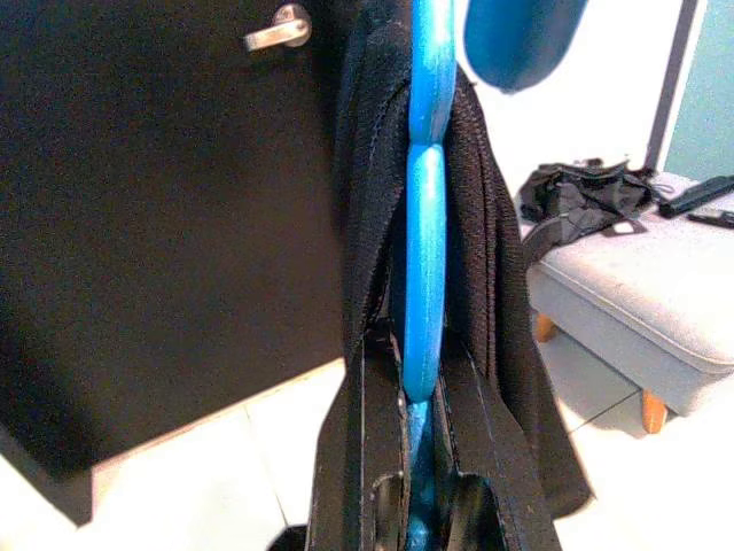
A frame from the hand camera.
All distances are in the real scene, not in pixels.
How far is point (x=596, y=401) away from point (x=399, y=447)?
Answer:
About 1125 mm.
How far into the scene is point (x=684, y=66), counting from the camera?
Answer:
About 1112 mm.
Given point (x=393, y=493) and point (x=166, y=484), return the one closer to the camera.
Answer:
Point (x=393, y=493).
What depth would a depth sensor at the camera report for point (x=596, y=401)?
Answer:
About 1033 mm.
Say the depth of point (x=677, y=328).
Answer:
About 754 mm.
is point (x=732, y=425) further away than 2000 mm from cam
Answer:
No.
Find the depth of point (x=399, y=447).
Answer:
About 68 mm.
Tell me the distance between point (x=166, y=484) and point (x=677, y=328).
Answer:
About 1051 mm.
